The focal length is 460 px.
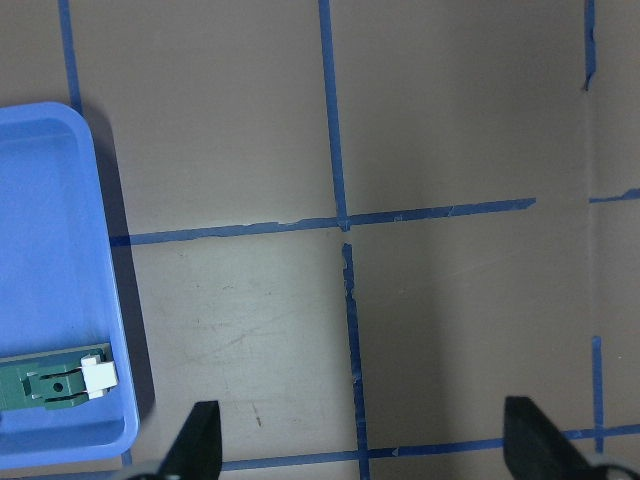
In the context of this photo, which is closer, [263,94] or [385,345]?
[263,94]

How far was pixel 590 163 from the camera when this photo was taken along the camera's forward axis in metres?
0.440

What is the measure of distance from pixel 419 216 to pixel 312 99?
150 millimetres

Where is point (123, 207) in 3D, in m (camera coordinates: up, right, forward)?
(0.033, -0.191, 0.444)

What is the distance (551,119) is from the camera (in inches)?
17.16

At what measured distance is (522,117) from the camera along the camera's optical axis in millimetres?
436

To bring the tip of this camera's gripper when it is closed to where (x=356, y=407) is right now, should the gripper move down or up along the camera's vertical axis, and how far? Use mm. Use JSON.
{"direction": "down", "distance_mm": 110}

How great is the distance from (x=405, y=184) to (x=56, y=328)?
36.8 centimetres

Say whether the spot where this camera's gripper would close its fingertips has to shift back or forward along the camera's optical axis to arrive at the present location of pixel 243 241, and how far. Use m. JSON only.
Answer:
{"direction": "forward", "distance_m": 0.288}

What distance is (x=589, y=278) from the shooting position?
453 millimetres

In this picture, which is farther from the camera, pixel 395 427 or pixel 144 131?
pixel 395 427

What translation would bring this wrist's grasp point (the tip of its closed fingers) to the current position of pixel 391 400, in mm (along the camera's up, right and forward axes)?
(-102, 57, 307)

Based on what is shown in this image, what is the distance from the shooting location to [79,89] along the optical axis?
43.1 cm

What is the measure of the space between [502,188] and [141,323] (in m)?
0.374

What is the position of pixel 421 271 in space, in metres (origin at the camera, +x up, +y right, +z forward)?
(-0.029, 0.096, 0.452)

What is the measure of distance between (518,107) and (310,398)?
0.346 meters

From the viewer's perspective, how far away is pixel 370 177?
442mm

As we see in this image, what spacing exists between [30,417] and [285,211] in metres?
0.331

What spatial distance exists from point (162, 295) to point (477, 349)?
31.5 cm

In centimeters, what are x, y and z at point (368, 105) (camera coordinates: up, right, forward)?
(12.8, 4.3, 43.4)

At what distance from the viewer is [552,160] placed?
440 mm

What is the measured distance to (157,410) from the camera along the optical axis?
1.532ft

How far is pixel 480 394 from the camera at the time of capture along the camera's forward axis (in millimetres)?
466

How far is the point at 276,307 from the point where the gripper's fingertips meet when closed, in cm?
30.1
